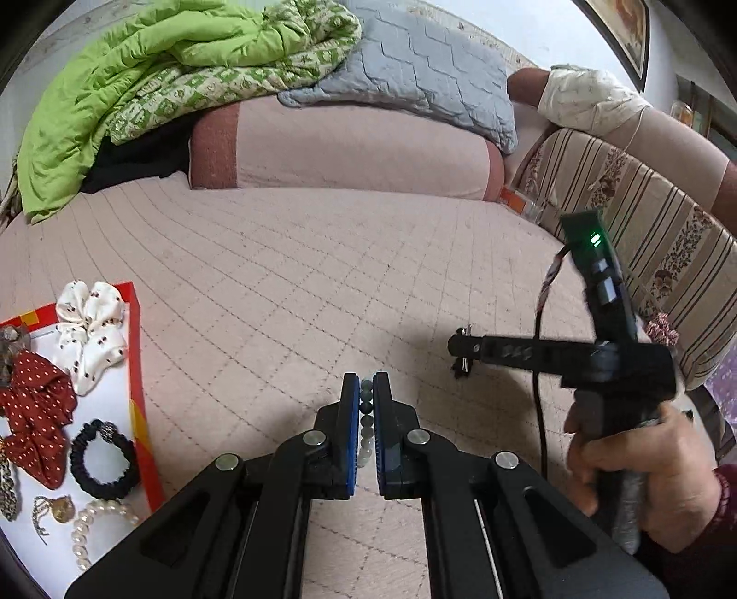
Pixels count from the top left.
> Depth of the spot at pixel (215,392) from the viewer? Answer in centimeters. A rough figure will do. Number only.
17
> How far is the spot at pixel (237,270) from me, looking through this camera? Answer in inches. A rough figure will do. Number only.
11
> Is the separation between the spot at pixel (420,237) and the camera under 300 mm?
No
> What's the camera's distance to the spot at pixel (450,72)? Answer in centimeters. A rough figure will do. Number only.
51
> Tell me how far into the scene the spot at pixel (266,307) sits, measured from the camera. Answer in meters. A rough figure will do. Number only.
0.24
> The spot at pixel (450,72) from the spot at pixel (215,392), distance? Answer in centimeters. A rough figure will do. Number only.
81
